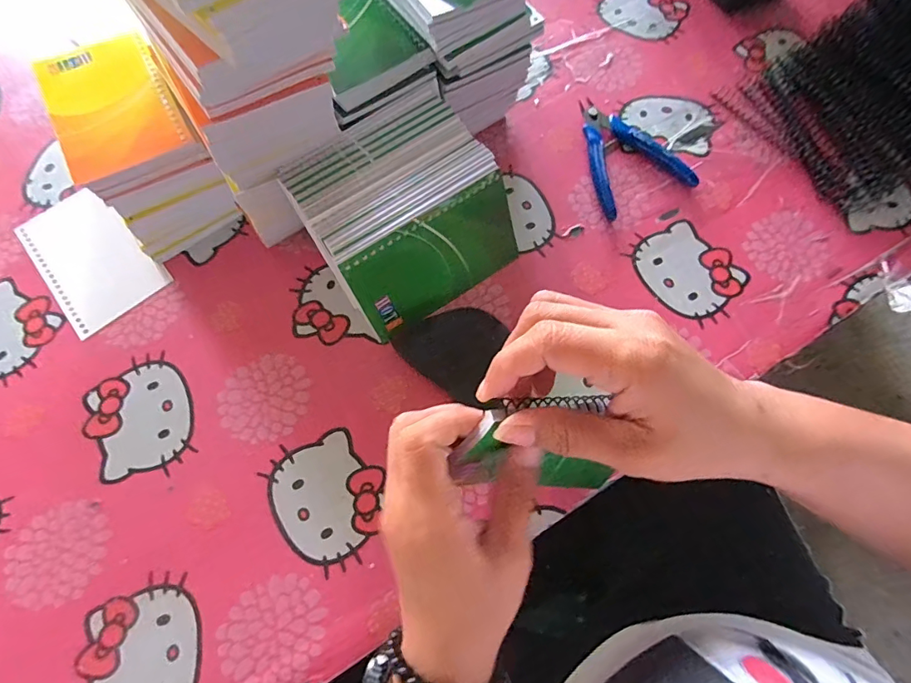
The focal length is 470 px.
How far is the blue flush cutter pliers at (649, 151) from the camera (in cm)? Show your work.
Edges: (581, 102), (698, 184)
Actual size across the view ~ 12.3 cm
Apparent size = sqrt((698 - 581)**2 + (184 - 102)**2) = 143 px
Depth = focal length * actual size / apparent size = 470 * 12.3 / 143 = 40.4 cm
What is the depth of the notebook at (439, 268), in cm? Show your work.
Edges: (358, 304), (509, 212)
Actual size across the view ~ 12.7 cm
Apparent size = sqrt((509 - 358)**2 + (304 - 212)**2) = 177 px
Depth = focal length * actual size / apparent size = 470 * 12.7 / 177 = 33.7 cm
